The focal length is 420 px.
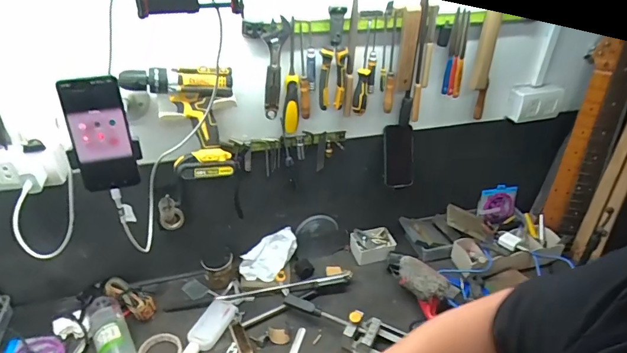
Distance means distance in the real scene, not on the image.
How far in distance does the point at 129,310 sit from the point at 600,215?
1.094 m

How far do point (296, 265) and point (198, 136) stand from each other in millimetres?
440

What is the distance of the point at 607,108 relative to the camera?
96.9 cm

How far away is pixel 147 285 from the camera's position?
1.016 metres

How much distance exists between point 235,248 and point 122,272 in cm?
27.0

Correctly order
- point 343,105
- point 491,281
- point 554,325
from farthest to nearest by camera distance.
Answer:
point 491,281, point 343,105, point 554,325

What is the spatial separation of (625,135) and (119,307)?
1184 mm

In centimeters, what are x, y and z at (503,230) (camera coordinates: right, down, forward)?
(48.9, 13.8, 107.9)

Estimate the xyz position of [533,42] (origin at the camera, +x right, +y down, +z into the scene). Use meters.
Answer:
(0.474, -0.288, 0.902)

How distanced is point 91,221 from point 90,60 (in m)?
0.360

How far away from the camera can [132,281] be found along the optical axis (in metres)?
1.008

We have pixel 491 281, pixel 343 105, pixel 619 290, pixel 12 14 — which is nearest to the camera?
pixel 619 290

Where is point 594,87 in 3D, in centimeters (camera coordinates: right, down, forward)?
(63.4, -20.0, 94.8)

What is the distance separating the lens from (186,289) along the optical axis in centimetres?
101.4

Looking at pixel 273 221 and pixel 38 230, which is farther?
pixel 273 221

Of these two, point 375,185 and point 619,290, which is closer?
point 619,290

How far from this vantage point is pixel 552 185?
1.112 m

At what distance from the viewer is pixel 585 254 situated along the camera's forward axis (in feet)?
3.292

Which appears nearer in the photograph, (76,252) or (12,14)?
(12,14)

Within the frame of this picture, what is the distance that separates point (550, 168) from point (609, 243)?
235 mm

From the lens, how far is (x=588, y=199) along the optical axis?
40.94 inches

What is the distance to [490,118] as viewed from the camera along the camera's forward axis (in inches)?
40.09

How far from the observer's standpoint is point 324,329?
0.910m
